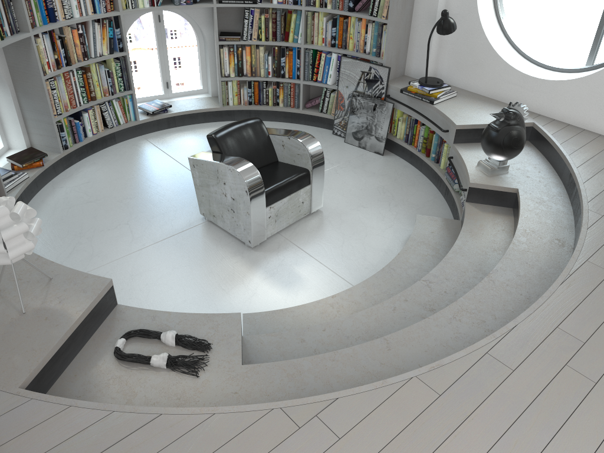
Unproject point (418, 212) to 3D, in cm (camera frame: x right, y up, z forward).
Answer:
(101, -1, 452)

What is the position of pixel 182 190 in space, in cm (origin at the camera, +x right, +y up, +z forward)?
(-108, 18, 472)

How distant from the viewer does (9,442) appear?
190 centimetres

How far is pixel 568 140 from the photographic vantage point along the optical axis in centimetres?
418

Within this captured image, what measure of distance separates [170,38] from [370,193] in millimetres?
29006

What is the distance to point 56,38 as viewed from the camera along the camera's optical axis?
465 cm

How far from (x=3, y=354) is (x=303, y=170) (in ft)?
8.25

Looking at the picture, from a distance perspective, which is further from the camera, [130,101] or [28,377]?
[130,101]

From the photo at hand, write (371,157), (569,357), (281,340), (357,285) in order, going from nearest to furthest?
(569,357)
(281,340)
(357,285)
(371,157)

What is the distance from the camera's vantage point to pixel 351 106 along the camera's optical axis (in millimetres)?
5447

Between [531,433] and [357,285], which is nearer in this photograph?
[531,433]

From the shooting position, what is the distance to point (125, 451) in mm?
1887

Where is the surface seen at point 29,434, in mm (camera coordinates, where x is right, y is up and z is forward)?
(-1007, -827, 1934)

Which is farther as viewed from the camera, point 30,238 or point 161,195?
point 161,195

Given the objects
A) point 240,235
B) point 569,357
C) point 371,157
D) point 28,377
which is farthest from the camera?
point 371,157

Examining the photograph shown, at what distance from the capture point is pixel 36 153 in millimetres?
4705

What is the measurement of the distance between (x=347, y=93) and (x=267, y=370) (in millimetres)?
3688

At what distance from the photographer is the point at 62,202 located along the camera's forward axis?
4518mm

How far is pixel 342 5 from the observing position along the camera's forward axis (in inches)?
204

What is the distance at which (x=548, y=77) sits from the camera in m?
4.50

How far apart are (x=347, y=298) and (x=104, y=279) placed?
148 cm

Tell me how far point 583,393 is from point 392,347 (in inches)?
32.4

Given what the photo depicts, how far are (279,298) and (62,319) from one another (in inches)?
59.2
